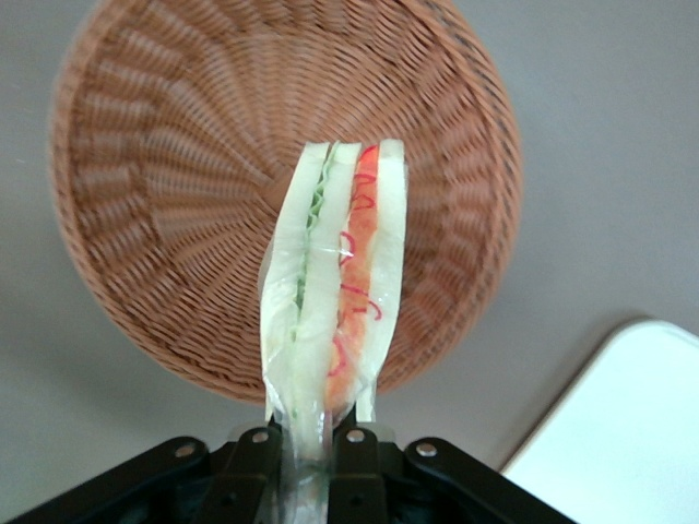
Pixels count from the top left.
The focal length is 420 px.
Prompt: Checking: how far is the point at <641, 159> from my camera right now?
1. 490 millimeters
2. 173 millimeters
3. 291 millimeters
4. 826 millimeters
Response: 3

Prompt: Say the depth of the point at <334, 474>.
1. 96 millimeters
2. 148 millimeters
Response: 1

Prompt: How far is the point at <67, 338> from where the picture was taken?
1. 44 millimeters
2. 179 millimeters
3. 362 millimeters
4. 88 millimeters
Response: 3

